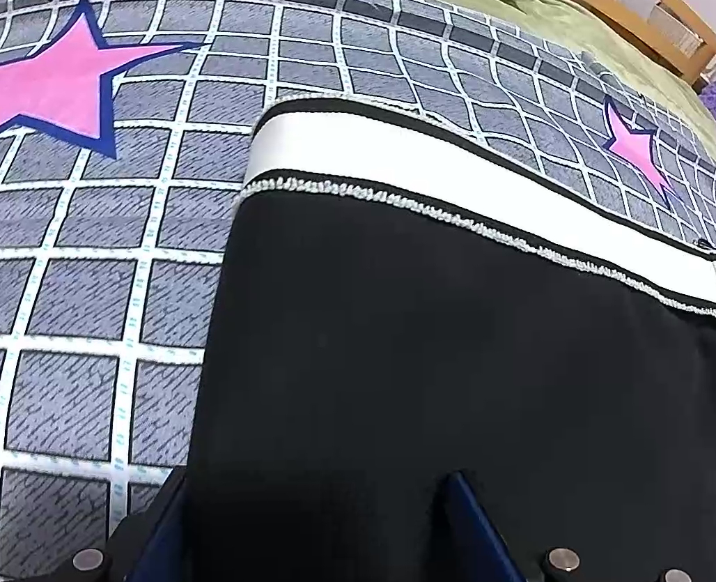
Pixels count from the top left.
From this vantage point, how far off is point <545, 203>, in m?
0.17 m

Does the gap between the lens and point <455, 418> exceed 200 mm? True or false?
False

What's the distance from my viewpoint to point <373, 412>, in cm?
11 cm

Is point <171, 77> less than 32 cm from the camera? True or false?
True

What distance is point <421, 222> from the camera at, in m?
0.14 m

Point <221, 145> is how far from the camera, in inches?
7 in

